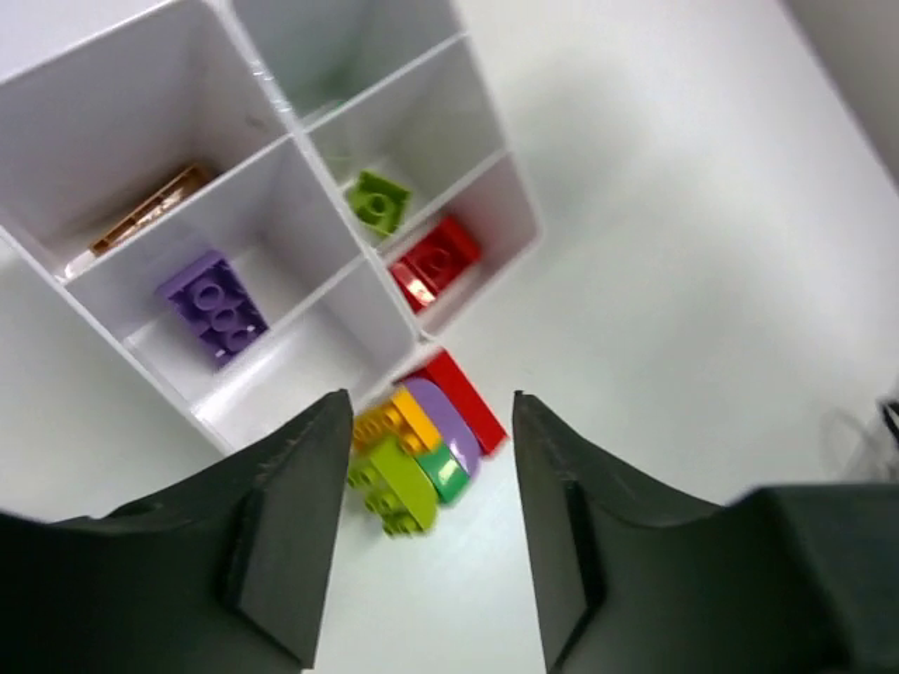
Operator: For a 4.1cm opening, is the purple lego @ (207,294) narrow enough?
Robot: Yep
